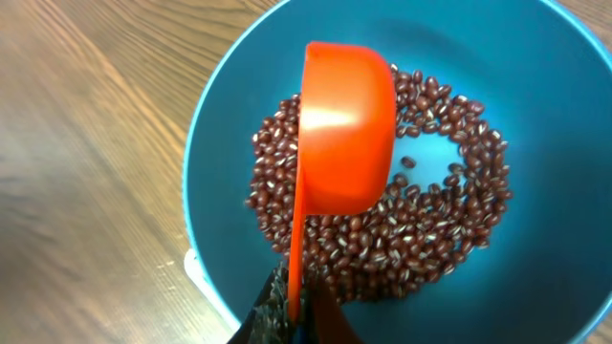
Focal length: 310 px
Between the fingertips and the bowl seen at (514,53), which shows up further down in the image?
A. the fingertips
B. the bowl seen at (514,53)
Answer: A.
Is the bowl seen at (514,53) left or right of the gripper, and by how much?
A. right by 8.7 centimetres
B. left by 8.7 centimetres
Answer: A.
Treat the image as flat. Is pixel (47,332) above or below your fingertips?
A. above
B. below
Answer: B.
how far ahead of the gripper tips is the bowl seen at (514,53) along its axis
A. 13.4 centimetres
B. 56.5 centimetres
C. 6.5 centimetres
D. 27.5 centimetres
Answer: C.
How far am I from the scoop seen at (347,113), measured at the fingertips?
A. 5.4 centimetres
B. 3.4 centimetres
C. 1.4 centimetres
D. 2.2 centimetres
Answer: A.
